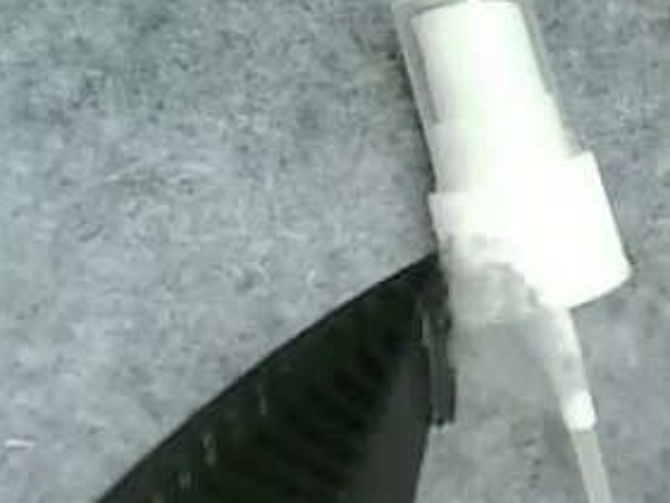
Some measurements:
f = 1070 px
Input: Is the separation between the spot at pixel (232, 251) and the camera under 8 inches? (Y/N)
Output: Y.
Input: Depth reading at the spot at pixel (449, 425) (inches)?
Output: The picture puts the spot at pixel (449, 425) at a depth of 5.8 inches.
Input: distance camera the spot at pixel (664, 232)
Give it in inches.
Output: Along the camera's viewing axis, the spot at pixel (664, 232) is 5.6 inches out.
Input: So is the spot at pixel (375, 60) further from the camera than 3.3 inches, would you say? (Y/N)
Output: Y.
Input: Depth to the spot at pixel (635, 77), please. Give it in inches.
Output: Looking through the camera, the spot at pixel (635, 77) is about 5.5 inches away.
Input: What is the distance between the camera and the spot at pixel (468, 132) (inches)?
Output: The spot at pixel (468, 132) has a depth from the camera of 5.2 inches.
Input: what is distance of the spot at pixel (330, 387) to the camera
Give it in inches.
Output: Measured from the camera, the spot at pixel (330, 387) is 4.2 inches away.
Input: For the log: distance between the spot at pixel (375, 60) and the spot at pixel (664, 232) (inches)?
Output: The direct distance between the spot at pixel (375, 60) and the spot at pixel (664, 232) works out to 1.8 inches.
